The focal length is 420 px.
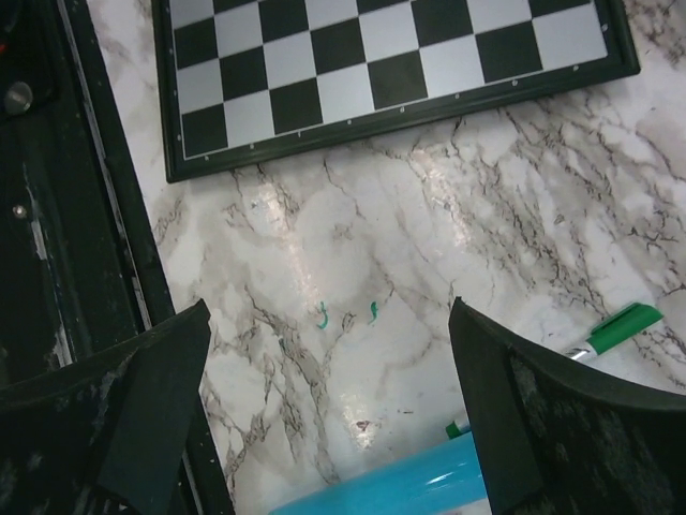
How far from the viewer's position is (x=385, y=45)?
28.2 cm

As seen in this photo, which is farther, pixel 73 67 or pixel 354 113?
pixel 73 67

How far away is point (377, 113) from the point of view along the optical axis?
278 millimetres

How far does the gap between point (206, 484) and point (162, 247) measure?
0.586 ft

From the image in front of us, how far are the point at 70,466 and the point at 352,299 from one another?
0.730ft

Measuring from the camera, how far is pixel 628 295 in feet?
0.830

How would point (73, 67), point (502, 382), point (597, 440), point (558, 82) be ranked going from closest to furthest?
point (597, 440) < point (502, 382) < point (558, 82) < point (73, 67)

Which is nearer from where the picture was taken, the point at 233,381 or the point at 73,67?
the point at 233,381

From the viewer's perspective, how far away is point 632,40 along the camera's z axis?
0.248 metres

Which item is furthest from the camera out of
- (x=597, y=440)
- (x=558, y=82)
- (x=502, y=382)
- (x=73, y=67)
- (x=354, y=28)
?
(x=73, y=67)

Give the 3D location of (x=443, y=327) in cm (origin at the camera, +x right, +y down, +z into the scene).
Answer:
(6.3, 4.4, 27.4)

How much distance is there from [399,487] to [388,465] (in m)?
0.016

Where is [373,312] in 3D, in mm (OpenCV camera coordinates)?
(19, 36, 286)

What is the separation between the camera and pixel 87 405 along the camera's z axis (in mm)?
80

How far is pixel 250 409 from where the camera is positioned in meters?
0.297

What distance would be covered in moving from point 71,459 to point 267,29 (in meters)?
0.305

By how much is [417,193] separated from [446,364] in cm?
11.5

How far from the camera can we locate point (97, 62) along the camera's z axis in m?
0.366

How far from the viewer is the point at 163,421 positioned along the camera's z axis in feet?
0.373

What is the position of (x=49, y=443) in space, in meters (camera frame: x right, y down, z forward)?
(-0.049, 0.031, 0.069)

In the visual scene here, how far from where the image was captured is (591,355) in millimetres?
251

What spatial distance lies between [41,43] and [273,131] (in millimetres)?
255

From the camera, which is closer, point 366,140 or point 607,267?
point 607,267
